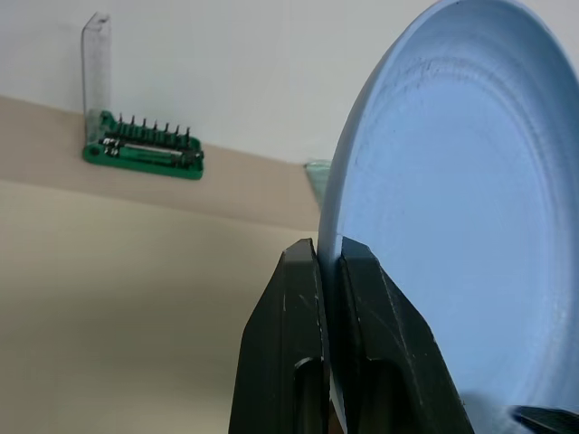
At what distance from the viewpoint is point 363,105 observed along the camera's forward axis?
0.096 metres

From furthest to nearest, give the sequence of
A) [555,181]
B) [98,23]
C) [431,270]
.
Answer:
[98,23]
[555,181]
[431,270]

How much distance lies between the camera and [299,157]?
0.671 m

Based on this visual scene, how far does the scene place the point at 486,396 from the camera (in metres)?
0.162

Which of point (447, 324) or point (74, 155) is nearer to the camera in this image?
point (447, 324)

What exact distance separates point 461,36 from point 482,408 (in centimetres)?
16.0

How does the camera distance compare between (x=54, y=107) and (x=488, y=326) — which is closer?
(x=488, y=326)

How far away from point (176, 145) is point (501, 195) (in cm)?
45.9

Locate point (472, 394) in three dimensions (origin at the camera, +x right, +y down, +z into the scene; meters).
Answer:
(0.082, 0.079, 0.158)

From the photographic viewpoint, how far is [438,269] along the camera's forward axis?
0.143 metres

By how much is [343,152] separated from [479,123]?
0.103 metres

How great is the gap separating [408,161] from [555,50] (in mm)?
99

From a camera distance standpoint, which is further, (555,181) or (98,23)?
(98,23)

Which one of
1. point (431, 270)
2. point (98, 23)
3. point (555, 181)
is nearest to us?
point (431, 270)

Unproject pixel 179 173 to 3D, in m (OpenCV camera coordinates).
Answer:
(-0.152, -0.063, 0.494)

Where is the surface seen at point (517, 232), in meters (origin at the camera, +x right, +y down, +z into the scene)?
(0.115, 0.007, 0.180)

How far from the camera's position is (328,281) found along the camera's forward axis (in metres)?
0.083

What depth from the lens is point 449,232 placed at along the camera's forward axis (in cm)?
14.7

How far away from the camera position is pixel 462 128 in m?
0.153

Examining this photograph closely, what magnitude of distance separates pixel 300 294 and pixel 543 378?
0.179 m

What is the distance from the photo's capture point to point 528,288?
0.611 feet

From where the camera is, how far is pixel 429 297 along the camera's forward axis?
14.0 cm

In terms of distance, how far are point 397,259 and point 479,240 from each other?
5.6cm
